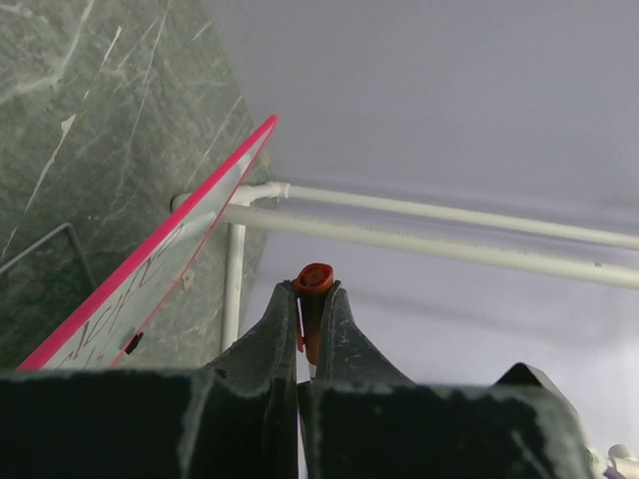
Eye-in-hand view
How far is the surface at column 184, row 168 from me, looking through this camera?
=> 60.2 centimetres
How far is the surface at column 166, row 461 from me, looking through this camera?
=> 3.1 centimetres
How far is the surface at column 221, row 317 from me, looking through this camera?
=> 80.1 centimetres
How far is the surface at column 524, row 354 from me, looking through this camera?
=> 89.8 centimetres
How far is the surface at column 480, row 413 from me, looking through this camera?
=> 3.2 centimetres
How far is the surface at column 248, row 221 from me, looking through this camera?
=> 55.9 centimetres
